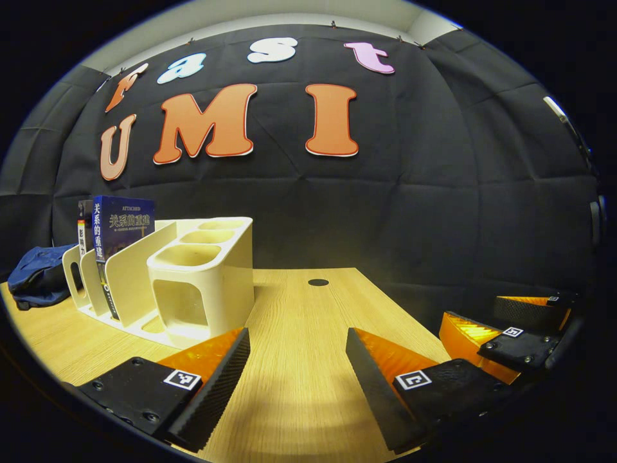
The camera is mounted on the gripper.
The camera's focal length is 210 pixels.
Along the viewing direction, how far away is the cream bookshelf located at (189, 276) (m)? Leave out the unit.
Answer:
0.211
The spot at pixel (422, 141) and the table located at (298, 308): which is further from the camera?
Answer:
spot at pixel (422, 141)
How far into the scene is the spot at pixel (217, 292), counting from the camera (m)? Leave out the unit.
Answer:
0.223
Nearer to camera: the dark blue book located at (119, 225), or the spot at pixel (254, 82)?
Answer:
dark blue book located at (119, 225)
